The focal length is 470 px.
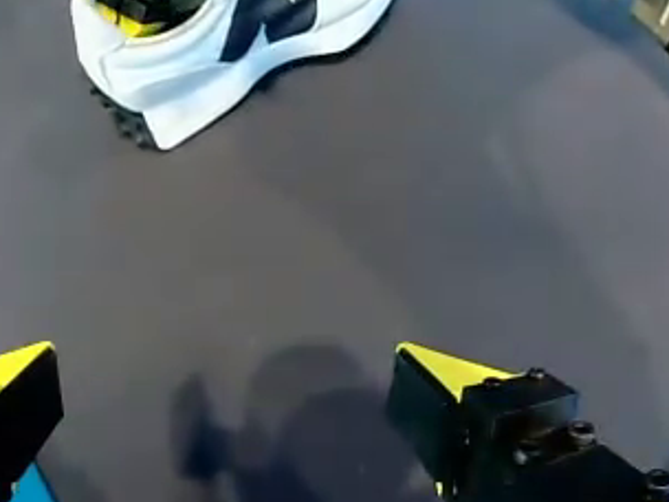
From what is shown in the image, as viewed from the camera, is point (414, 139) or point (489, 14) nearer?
point (414, 139)

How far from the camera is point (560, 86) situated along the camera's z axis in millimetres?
340

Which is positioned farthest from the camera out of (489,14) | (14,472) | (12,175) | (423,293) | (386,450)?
(489,14)

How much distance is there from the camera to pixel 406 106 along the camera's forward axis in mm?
331

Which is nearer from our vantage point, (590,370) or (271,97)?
(590,370)

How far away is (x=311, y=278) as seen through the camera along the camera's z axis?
28.7cm

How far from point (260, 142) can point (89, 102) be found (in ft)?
0.520

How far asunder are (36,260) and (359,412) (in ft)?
0.797

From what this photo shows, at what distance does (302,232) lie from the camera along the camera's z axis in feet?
0.974

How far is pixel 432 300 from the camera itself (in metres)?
0.283

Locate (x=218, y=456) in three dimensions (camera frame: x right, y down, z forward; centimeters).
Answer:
(-6.0, 12.2, 24.8)

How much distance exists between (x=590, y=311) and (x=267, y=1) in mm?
299

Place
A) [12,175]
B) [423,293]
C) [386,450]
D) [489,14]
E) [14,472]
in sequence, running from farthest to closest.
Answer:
[489,14] > [12,175] > [423,293] > [386,450] > [14,472]

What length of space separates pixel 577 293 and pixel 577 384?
2.32 inches

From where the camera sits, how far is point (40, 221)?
29.6cm

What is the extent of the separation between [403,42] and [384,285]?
0.202 m

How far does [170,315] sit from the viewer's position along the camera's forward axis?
276 mm

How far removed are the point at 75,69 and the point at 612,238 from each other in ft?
1.528

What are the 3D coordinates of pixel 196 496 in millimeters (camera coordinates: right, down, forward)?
(-71, 147, 239)

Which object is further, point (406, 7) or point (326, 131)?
point (406, 7)

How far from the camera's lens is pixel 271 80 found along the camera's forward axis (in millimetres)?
339

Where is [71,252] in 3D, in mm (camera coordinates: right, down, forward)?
(-181, 5, 289)

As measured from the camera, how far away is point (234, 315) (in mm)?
277
